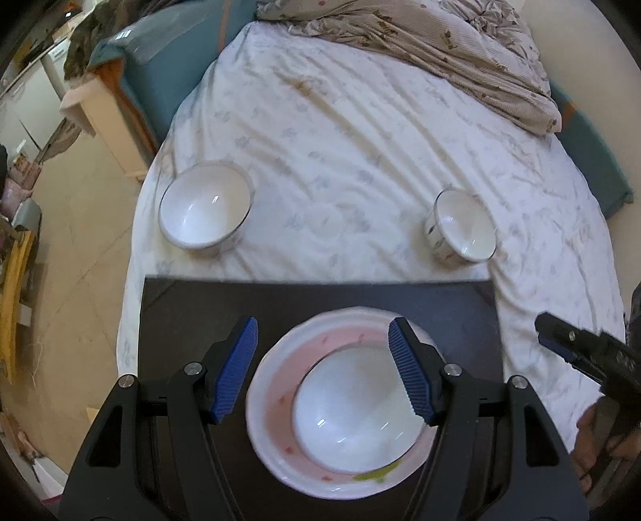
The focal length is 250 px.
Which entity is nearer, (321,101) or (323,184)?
(323,184)

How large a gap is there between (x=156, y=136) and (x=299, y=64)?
1.274 ft

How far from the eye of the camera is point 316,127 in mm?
367

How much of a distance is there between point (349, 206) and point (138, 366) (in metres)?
0.34

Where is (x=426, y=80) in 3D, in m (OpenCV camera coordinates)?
(0.301, -0.510, 0.530)

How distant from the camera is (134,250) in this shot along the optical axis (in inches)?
9.85

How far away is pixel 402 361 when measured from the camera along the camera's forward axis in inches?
3.74

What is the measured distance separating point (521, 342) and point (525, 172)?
16.48 inches

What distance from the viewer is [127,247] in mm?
696

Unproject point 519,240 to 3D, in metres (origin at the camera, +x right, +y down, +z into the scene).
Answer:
(0.348, -0.029, 0.332)

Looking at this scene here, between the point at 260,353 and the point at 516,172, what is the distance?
2.016 feet

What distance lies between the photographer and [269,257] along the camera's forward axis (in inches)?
11.06

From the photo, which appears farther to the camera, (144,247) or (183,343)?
(144,247)

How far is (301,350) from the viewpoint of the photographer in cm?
21.3

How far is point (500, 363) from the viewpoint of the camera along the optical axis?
0.851ft

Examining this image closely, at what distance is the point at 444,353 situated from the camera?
260 mm

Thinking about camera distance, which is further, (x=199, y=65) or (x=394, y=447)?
(x=199, y=65)

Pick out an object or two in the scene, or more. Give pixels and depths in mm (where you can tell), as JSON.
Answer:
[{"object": "dark mat", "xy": [192, 313], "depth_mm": 241}, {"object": "big white bowl", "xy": [353, 405]}, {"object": "pink plate", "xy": [268, 405], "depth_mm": 187}, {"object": "small bowl", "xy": [462, 226], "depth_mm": 335}, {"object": "medium bowl", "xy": [205, 209], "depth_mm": 282}, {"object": "bed", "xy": [360, 132], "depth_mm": 372}]
